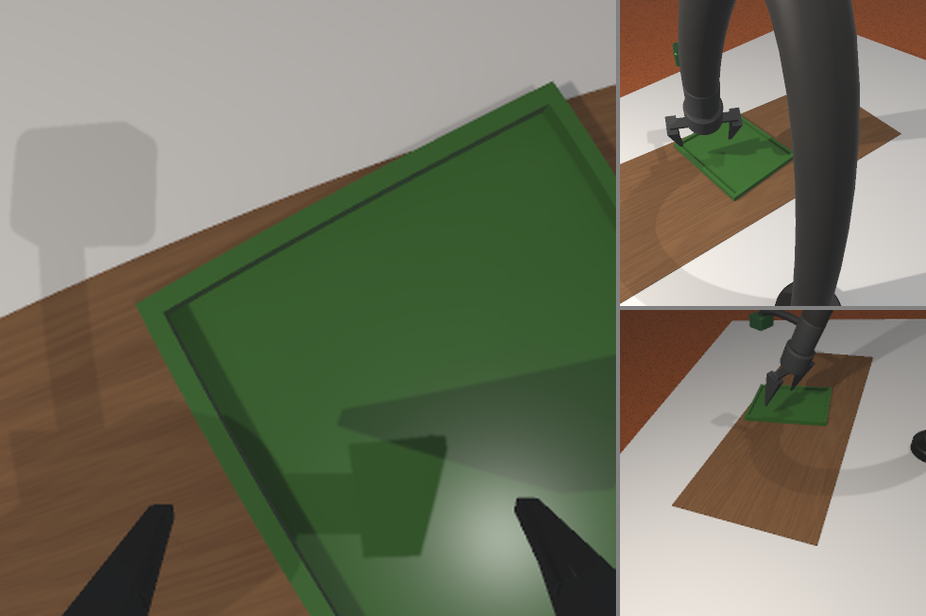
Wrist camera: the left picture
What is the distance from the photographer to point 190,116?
21.1 cm

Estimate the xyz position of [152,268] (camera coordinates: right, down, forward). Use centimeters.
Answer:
(-5.1, -1.3, 20.3)

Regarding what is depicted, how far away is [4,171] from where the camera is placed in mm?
211

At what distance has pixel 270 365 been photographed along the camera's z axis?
195 millimetres

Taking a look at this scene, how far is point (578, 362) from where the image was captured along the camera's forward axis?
193 mm

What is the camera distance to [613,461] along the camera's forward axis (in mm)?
189

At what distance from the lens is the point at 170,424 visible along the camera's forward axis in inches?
7.75

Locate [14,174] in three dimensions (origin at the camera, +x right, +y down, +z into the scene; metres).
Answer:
(-0.107, -0.049, 0.210)

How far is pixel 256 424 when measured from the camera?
193 millimetres

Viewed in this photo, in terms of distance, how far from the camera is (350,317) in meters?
0.197

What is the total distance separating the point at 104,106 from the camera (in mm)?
213

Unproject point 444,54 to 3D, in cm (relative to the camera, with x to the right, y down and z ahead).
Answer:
(4.9, -9.2, 21.3)
